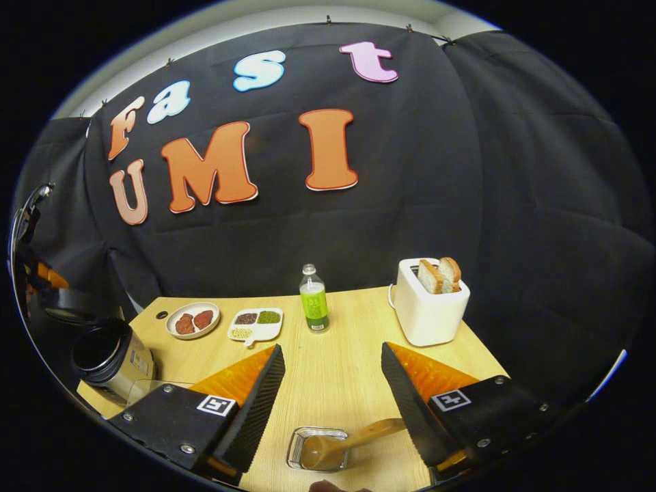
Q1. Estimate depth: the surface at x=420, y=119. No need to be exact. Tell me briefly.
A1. Somewhere near 23 in.

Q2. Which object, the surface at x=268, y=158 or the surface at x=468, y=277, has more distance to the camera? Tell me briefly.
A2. The surface at x=468, y=277 is deeper.

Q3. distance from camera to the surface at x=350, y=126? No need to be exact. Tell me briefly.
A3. The depth is 24 in.

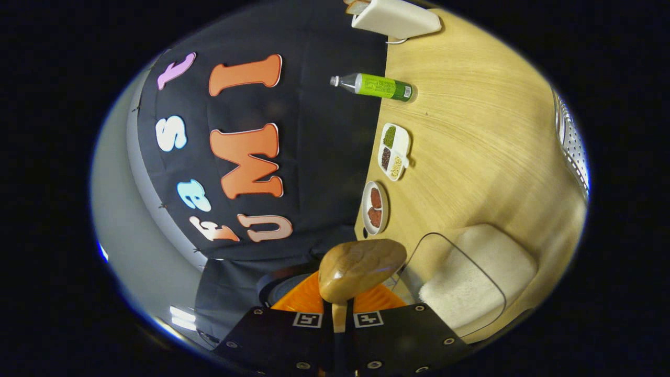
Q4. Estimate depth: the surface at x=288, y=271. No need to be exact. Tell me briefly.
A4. Somewhere near 12 in.

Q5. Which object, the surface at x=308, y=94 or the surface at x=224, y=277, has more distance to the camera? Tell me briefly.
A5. The surface at x=224, y=277 is deeper.

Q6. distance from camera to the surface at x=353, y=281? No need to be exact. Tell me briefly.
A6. The depth is 3 in.

